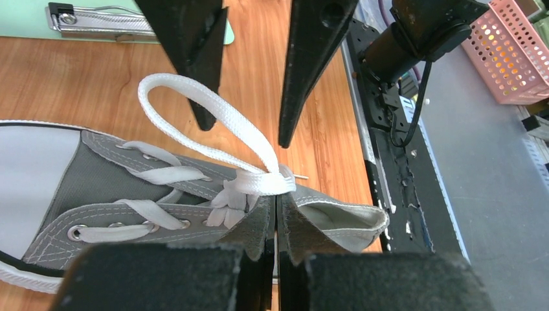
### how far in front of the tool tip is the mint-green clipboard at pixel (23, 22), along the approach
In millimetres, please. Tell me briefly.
The mint-green clipboard at pixel (23, 22) is 128 mm ahead.

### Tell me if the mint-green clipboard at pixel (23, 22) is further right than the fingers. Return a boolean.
False

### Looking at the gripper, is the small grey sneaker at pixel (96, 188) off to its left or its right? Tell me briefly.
It's left for the small grey sneaker at pixel (96, 188).

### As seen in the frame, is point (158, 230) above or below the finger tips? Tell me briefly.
Point (158, 230) appears below the finger tips in the frame.

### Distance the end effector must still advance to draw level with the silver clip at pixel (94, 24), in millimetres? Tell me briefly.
149 mm along the approach axis.

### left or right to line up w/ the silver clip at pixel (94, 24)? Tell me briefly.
My answer: left.

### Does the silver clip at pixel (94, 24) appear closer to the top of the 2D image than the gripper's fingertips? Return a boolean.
True.

